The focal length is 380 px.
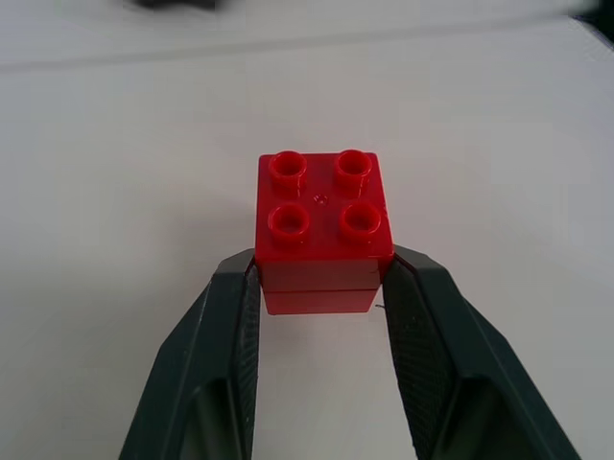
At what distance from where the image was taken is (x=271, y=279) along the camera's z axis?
9.2cm

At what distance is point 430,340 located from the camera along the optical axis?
0.211 ft

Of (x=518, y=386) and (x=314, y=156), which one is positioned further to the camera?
(x=314, y=156)

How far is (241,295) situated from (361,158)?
0.046m

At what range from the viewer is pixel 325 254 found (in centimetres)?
8.4

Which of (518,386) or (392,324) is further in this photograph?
(392,324)

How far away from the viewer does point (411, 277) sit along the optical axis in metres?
0.076

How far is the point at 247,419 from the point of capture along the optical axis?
6.7 centimetres

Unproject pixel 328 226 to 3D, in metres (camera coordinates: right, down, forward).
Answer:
(0.006, 0.000, 0.088)

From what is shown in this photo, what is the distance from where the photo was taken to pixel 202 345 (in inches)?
2.43

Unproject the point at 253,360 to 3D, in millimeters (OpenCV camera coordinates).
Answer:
(-10, 27, 76)

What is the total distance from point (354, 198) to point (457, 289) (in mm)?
33

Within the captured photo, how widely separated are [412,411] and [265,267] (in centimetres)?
4.2

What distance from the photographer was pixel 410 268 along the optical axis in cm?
7.9

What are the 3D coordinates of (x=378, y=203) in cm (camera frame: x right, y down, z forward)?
(1.8, -0.6, 9.1)

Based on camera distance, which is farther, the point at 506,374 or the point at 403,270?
the point at 403,270

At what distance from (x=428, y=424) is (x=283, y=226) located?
4.9 cm

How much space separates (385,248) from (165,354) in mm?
50

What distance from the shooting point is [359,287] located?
97mm

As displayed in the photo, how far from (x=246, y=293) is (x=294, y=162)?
3.7 centimetres

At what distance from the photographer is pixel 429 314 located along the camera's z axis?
66 mm
